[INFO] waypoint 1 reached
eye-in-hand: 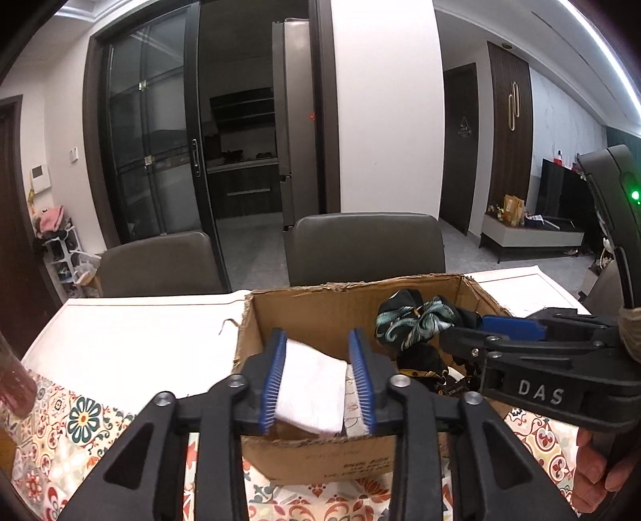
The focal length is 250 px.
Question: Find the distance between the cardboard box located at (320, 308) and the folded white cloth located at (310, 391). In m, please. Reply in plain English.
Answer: Around 0.082 m, point to point.

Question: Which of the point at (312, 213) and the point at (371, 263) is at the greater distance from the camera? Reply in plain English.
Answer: the point at (312, 213)

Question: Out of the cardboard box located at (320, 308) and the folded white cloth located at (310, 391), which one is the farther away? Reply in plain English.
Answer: The cardboard box is further away.

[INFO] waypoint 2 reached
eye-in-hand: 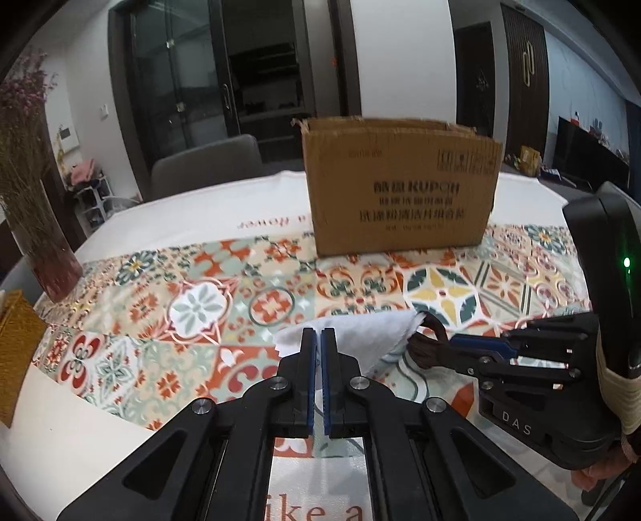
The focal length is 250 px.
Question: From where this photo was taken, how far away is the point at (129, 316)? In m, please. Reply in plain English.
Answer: 0.261 m from the camera.

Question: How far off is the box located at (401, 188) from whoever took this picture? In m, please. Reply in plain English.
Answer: Close to 0.244 m.

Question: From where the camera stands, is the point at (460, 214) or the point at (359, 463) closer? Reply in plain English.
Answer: The point at (359, 463) sits closer.

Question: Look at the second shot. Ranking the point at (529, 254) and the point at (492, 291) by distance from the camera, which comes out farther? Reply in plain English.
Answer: The more distant is the point at (529, 254).

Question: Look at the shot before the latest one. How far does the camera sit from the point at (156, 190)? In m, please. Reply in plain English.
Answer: Approximately 1.223 m.

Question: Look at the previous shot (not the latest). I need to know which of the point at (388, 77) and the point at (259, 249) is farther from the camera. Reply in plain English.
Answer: the point at (259, 249)

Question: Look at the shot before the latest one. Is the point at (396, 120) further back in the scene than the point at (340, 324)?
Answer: yes

